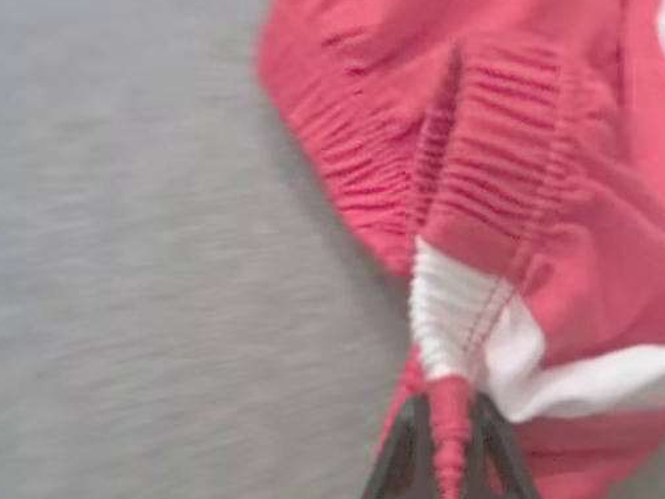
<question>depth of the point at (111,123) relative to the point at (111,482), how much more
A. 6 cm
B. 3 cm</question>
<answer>A. 6 cm</answer>
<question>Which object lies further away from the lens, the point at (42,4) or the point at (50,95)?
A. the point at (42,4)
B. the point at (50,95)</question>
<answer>A. the point at (42,4)</answer>
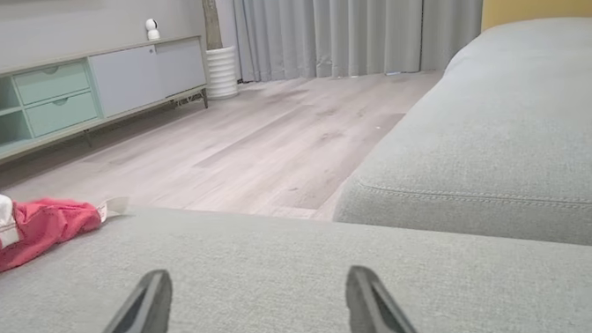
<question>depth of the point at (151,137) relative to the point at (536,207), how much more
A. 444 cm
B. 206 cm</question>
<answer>B. 206 cm</answer>
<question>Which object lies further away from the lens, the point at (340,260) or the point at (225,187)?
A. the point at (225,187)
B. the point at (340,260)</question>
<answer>A. the point at (225,187)</answer>
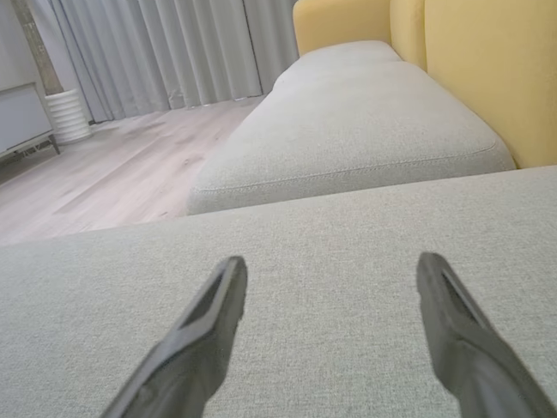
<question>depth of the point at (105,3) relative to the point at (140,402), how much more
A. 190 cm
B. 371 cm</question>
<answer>B. 371 cm</answer>
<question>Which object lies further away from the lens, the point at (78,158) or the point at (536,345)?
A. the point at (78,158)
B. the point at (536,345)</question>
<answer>A. the point at (78,158)</answer>
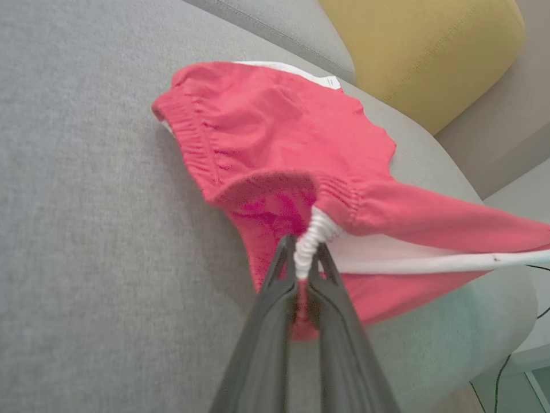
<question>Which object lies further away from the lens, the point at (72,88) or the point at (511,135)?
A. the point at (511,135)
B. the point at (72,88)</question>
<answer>A. the point at (511,135)</answer>
